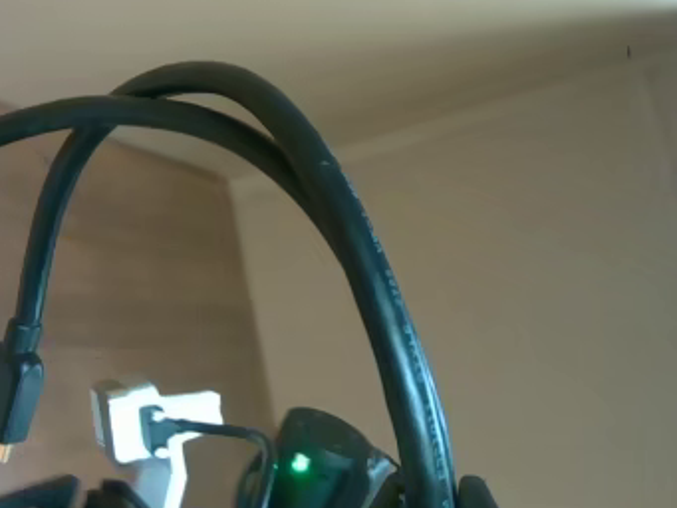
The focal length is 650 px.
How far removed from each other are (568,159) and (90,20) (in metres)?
0.573

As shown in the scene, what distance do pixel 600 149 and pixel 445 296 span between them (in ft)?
0.944

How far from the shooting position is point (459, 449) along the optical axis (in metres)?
0.868

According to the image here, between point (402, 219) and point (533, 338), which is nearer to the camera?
point (533, 338)

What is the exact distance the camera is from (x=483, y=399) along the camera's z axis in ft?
2.817

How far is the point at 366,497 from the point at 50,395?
0.408 meters

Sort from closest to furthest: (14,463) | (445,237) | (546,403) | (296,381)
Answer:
1. (14,463)
2. (546,403)
3. (445,237)
4. (296,381)

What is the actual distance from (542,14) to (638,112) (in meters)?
0.208

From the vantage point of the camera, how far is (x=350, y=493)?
36.0 cm

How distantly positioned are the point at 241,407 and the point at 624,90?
2.222 feet

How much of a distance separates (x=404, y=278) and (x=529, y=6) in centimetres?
39.9

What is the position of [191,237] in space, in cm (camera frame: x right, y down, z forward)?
(-19.6, -2.2, 92.3)

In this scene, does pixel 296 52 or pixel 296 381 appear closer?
pixel 296 52

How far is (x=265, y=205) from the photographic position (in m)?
1.017

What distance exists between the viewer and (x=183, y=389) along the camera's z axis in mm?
822

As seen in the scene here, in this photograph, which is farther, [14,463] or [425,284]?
[425,284]

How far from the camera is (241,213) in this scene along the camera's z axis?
1.033m

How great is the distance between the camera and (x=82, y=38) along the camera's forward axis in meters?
0.607

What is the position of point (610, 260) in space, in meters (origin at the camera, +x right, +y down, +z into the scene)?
(0.357, 0.009, 0.803)

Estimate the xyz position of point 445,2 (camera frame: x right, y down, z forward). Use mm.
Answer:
(109, -252, 646)

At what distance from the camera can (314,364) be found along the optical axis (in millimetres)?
973

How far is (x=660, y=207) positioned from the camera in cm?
78.2

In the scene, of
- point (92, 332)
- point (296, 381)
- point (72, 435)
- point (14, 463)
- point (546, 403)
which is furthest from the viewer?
point (296, 381)
